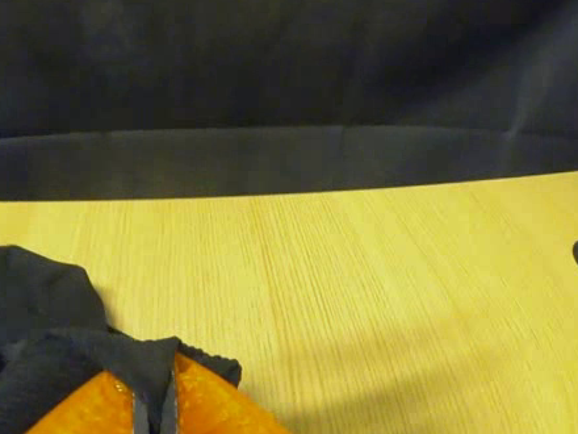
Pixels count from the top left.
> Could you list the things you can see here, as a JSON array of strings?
["table", "dark cloth backdrop", "black fabric at the lower left", "shiny orange gripper parts", "small dark object at the right edge"]
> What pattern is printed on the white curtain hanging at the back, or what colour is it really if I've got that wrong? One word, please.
Black
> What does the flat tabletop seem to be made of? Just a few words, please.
Light wood or wood-look laminate
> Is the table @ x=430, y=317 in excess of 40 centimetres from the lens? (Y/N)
N
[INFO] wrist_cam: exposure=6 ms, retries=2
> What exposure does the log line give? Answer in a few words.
6 ms
